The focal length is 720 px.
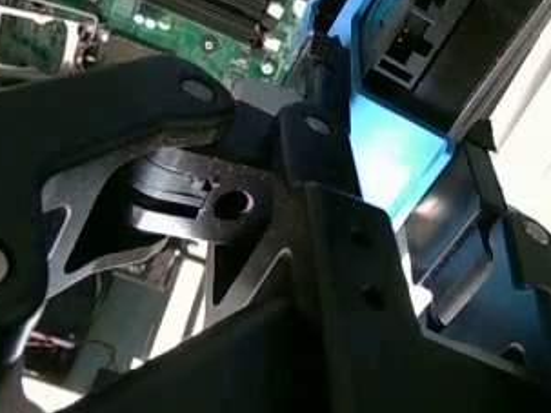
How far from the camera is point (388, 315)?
0.081 metres

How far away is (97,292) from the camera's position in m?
0.472

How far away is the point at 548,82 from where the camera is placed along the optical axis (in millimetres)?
457

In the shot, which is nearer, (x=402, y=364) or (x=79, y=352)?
(x=402, y=364)

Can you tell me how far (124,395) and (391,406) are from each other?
0.025 m

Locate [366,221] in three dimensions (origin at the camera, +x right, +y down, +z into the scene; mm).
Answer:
(12, 2, 95)

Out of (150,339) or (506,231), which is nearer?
(506,231)

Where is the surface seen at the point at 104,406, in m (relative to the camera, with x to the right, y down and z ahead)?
(-0.015, 0.017, 0.066)

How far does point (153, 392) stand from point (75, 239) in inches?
1.36

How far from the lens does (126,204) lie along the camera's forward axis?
10.4cm

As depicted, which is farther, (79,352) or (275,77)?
(275,77)

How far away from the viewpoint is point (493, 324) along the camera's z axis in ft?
0.357

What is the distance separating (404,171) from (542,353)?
5.6 centimetres

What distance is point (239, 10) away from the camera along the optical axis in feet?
1.427

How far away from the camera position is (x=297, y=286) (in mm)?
87

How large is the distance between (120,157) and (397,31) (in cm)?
6.4

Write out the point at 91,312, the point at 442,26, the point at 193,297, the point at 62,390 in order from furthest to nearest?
the point at 193,297
the point at 91,312
the point at 62,390
the point at 442,26

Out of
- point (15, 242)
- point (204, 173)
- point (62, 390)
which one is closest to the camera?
point (15, 242)

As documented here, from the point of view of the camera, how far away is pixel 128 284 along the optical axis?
0.507 meters

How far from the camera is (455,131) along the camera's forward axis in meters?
0.140

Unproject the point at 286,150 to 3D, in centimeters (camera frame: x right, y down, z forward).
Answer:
(0.2, -0.8, 10.7)

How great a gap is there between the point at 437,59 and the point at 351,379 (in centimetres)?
8.2

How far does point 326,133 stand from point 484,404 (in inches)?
1.98
